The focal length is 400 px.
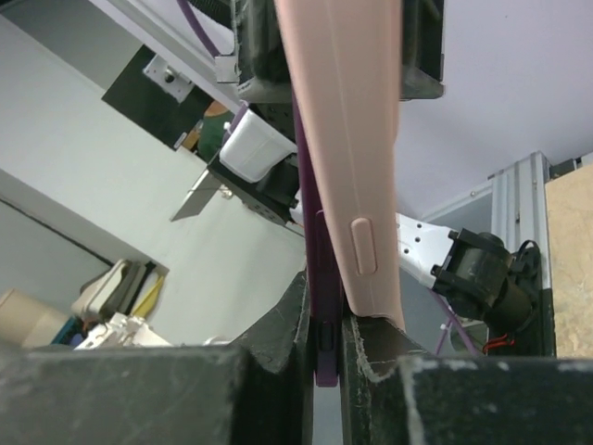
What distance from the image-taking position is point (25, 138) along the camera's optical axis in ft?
8.107

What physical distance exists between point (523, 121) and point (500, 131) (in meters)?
0.037

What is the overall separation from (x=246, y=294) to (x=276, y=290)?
25.1 centimetres

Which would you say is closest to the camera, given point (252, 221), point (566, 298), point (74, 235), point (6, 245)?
point (566, 298)

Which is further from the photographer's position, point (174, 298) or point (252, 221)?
point (252, 221)

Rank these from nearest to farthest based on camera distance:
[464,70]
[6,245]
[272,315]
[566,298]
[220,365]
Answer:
[220,365], [272,315], [566,298], [464,70], [6,245]

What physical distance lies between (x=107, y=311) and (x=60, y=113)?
50.44 inches

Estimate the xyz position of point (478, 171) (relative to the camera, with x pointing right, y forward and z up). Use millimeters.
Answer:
(333, 709, 92)

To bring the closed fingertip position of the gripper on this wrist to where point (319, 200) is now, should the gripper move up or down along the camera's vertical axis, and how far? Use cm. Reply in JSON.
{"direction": "up", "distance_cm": 3.3}

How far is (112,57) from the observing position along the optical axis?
3.021 meters

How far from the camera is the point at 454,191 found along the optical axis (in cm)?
76.0

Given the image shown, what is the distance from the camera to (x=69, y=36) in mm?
2905

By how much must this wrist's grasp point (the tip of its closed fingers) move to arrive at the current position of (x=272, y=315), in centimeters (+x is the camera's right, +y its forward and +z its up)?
(-1.6, -5.0, 0.6)

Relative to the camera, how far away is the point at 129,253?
2.629 meters

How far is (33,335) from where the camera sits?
2162 mm

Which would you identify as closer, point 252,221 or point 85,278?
point 85,278

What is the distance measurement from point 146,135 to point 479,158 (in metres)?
2.658

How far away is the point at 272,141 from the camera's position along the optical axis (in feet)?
1.196

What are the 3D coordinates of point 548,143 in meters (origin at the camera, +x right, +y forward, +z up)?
(0.406, 0.615, 0.128)

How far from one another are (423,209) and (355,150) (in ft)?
2.634

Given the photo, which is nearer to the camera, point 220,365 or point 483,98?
point 220,365

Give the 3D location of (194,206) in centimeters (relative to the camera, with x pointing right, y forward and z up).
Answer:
(-32.5, 132.4, 5.2)

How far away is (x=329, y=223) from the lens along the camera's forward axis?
0.252 feet

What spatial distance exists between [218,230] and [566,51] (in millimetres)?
2622

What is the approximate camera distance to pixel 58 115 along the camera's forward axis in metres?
2.626

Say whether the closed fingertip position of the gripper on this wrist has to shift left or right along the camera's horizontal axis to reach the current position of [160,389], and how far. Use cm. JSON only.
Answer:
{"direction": "left", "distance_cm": 2.2}

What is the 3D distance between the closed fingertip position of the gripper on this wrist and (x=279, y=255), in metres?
3.032
